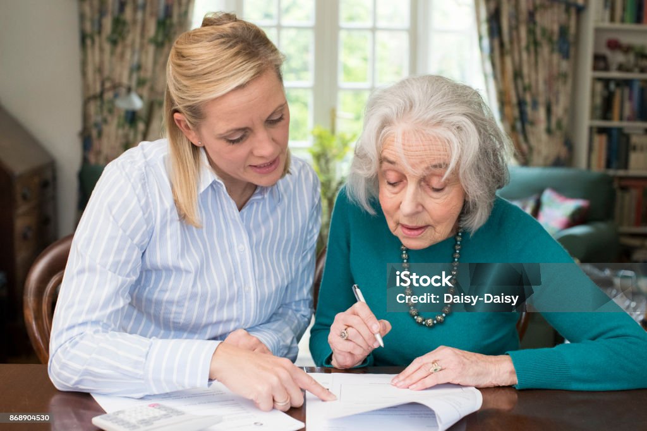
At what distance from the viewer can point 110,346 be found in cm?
117

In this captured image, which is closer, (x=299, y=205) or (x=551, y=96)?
(x=299, y=205)

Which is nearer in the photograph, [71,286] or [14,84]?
[71,286]

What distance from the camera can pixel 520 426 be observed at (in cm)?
106

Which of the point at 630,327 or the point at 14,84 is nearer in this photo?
the point at 630,327

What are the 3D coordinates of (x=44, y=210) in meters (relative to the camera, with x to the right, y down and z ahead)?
(-1.78, -0.03, 4.37)

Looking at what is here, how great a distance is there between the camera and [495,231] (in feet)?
4.90

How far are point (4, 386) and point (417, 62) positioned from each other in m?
4.38

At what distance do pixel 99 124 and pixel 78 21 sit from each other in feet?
2.34

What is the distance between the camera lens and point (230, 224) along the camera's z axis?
1477mm

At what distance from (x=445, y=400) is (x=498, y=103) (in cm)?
420

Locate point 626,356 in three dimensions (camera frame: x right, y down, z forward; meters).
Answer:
(0.55, 0.26, 1.24)

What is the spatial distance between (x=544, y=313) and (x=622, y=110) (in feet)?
13.5

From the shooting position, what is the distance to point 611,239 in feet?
13.6

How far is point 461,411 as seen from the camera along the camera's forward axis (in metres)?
1.06

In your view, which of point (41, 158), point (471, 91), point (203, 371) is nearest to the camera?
point (203, 371)

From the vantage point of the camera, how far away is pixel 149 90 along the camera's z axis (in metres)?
4.72

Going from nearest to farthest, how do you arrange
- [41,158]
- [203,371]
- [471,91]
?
1. [203,371]
2. [471,91]
3. [41,158]

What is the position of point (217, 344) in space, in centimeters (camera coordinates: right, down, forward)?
(-18, 22, 116)

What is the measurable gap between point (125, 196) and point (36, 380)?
1.21 ft

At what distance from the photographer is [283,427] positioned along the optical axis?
1.03 m

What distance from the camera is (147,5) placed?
15.3 feet

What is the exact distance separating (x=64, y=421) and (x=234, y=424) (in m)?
0.26
